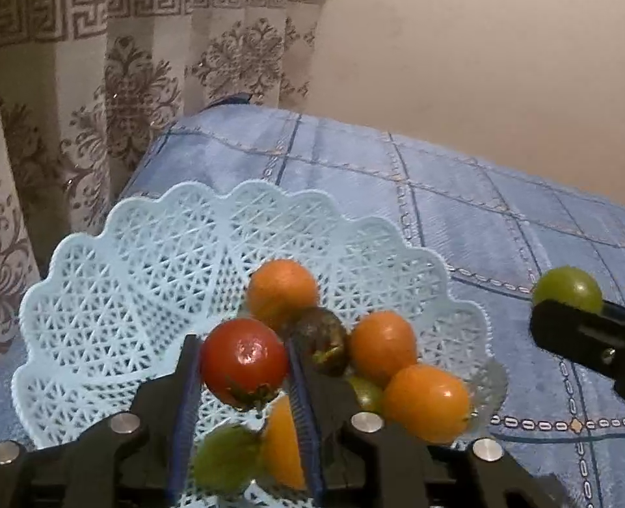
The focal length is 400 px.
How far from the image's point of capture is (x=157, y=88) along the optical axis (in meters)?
0.360

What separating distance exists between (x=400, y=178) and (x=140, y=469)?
376 mm

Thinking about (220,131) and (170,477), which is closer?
(170,477)

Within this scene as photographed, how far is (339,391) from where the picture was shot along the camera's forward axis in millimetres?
95

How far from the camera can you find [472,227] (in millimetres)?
362

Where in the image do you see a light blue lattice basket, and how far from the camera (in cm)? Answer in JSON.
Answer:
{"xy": [142, 291], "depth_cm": 20.0}

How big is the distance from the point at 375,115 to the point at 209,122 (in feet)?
2.652

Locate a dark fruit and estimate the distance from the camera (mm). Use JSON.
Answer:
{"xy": [321, 339], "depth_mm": 188}

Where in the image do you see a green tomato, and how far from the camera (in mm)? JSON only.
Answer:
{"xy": [568, 287], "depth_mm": 131}

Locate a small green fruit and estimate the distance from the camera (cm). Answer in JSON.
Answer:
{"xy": [227, 456], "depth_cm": 13.9}

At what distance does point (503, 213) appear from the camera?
0.404 m

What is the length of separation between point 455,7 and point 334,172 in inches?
34.63

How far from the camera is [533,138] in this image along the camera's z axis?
3.491 feet

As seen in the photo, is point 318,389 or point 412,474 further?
point 318,389

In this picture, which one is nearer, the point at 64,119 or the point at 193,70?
the point at 64,119

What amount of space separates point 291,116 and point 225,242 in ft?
1.071

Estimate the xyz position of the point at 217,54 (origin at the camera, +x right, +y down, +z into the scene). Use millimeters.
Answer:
(-131, -294, 526)

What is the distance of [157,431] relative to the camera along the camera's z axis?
76 mm

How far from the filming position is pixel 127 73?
1.121ft

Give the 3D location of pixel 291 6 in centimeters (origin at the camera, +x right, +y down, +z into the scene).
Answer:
(-3.1, -64.6, 90.8)

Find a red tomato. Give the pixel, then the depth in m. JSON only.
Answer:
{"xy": [244, 362], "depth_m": 0.105}

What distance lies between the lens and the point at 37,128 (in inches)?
8.43
